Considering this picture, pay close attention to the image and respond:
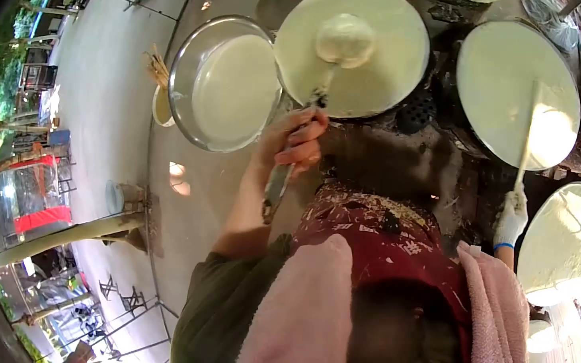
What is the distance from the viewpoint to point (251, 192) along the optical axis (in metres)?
0.328

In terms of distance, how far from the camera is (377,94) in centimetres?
50.9

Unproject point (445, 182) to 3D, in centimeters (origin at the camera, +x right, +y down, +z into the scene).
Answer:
(81.3, 0.0, 111.2)

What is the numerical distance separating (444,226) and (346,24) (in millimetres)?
1227

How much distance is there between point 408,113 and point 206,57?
842 millimetres

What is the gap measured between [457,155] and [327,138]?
727mm

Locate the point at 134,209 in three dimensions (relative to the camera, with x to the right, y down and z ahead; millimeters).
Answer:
(-1534, 246, 2022)

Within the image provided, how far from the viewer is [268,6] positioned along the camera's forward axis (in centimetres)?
98.0

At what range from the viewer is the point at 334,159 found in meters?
1.315

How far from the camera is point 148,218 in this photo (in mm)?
2062

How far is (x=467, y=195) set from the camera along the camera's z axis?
106.1 cm

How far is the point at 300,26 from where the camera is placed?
0.544 m

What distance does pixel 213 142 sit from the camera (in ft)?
2.984

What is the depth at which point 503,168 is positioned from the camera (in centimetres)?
56.2

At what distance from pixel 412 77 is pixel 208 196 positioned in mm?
1613

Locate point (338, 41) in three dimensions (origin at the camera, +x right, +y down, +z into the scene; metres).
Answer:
(0.065, -0.218, 0.331)
